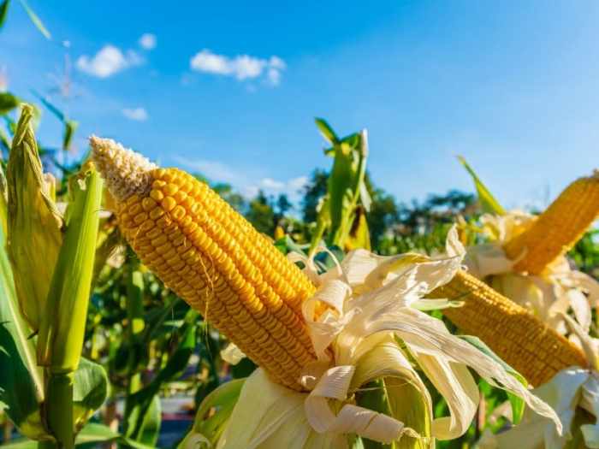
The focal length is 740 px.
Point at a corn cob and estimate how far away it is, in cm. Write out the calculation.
Position in the image: (212, 258)
Edge pixels: (92, 137), (311, 361)
Size in pixels = √((311 − 92)² + (361 − 137)²) = 313 px
Real size ≈ 16.5 cm
Depth = focal length × real size ÷ size in pixels = 740 × 16.5 ÷ 313 = 39.0 cm
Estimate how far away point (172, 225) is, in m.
0.37
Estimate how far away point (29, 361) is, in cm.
43.2
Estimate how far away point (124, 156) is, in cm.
36.0
